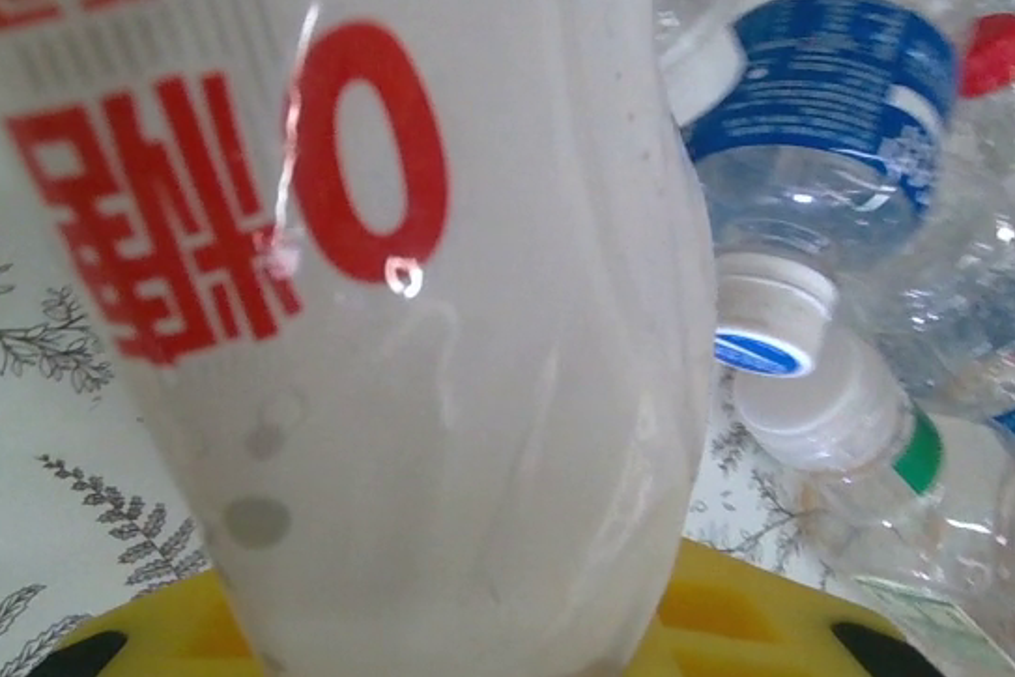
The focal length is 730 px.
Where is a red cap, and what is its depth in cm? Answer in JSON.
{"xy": [1000, 57], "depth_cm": 26.8}
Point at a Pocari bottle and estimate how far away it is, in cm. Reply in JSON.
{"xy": [817, 158], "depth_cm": 16.7}
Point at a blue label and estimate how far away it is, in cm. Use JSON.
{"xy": [851, 75], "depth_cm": 16.9}
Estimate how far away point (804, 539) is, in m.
0.25
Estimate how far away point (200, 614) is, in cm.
6.9
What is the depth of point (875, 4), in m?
0.17
